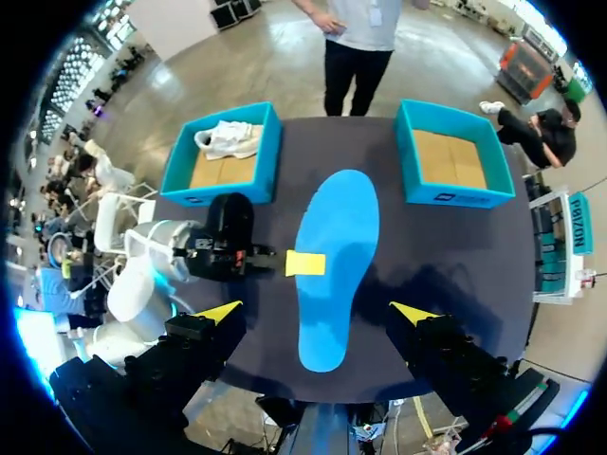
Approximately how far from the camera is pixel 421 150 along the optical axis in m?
0.57

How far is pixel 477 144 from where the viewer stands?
53.7 centimetres

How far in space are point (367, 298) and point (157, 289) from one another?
0.49 metres

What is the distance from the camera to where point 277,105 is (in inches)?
64.12

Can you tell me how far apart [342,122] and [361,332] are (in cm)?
68.3

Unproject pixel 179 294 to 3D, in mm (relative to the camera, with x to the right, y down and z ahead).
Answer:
(-507, 227, 586)

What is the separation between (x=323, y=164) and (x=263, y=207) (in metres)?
0.23

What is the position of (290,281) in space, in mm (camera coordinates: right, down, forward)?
(-74, 136, 553)

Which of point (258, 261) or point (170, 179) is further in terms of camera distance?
point (170, 179)

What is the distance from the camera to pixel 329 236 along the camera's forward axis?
0.21 meters

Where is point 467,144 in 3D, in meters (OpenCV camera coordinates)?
(0.582, -0.344, 0.554)

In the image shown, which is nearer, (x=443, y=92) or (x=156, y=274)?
(x=156, y=274)

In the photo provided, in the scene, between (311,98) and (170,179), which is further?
(311,98)

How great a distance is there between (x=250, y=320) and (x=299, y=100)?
73.69 inches

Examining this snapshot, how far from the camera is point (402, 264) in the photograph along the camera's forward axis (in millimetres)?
526

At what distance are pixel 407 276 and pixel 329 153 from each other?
448mm

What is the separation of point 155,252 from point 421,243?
625 mm

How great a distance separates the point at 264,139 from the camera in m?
0.50

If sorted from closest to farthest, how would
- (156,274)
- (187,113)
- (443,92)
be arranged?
1. (156,274)
2. (443,92)
3. (187,113)

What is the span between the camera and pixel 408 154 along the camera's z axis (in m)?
0.49

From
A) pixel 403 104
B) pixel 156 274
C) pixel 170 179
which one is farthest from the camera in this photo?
pixel 170 179

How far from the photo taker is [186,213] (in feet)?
2.09

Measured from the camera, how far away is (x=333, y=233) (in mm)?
214
